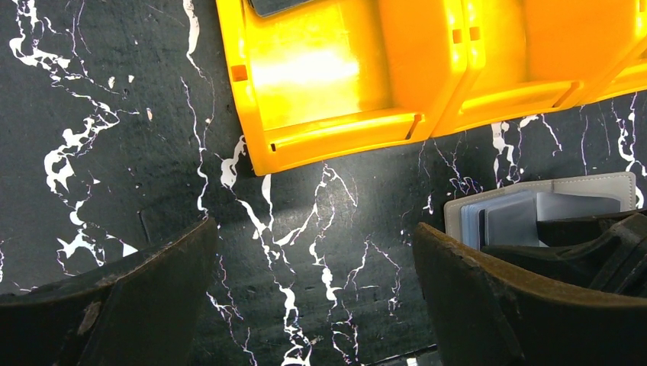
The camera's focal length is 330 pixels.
[request] What depth does the camera see the spot at x=582, y=55 at? A rough figure will do. Answer in a sentence.
[reply] I'd say 9 in.
[request] How far back from the lens is the spot at x=541, y=205? A rough figure will do. Tell me briefly.
[reply] Roughly 11 in from the viewpoint.
[request] Farther one, the spot at x=497, y=273 or the spot at x=107, y=22? Answer in a sentence.
[reply] The spot at x=107, y=22, it's more distant.
[request] the spot at x=335, y=46 or the spot at x=582, y=299 nearer to camera
Tell me briefly.
[reply] Going with the spot at x=582, y=299.
[request] How far from the camera would you say the spot at x=471, y=351 is? A rough figure will do. Tell me briefly.
[reply] Approximately 4 in.
[request] How much distance lies between the spot at x=582, y=55 and the spot at x=541, y=205, point to point? A rough figure will do. Tell me briefly.
[reply] Roughly 5 in in a straight line.
